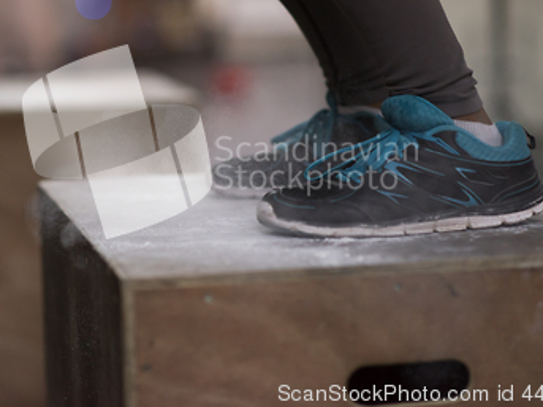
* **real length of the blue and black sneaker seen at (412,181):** 25 cm
